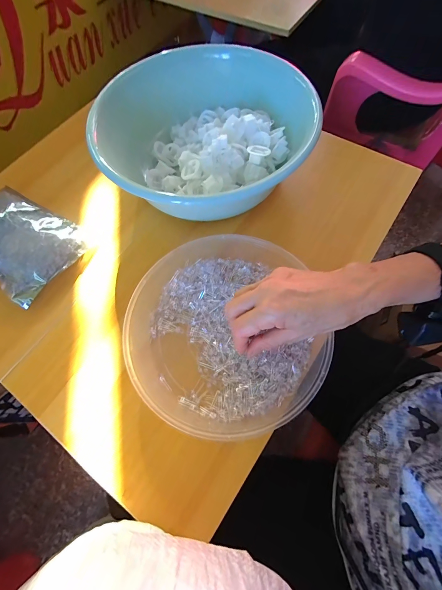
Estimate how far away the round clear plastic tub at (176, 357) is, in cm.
32.2
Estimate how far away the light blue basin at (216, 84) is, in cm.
39.4
